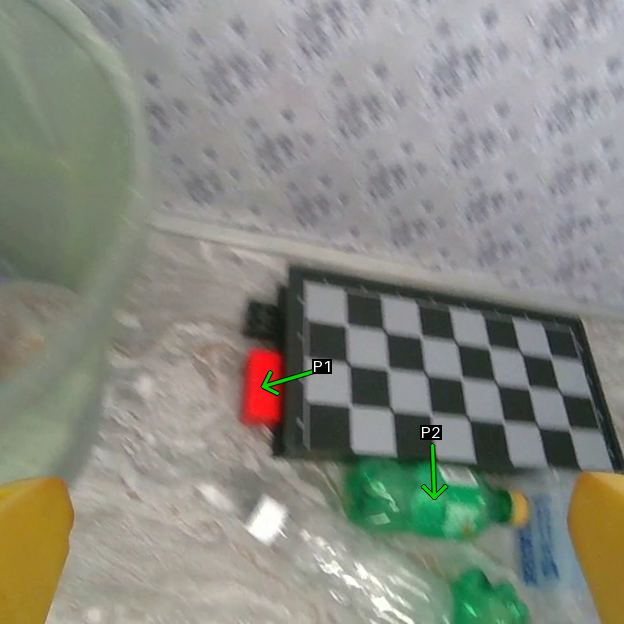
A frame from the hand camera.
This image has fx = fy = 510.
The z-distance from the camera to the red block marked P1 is forty-four centimetres.
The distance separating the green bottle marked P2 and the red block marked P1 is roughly seventeen centimetres.
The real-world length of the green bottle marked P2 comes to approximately fifteen centimetres.
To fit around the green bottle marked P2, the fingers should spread six centimetres.
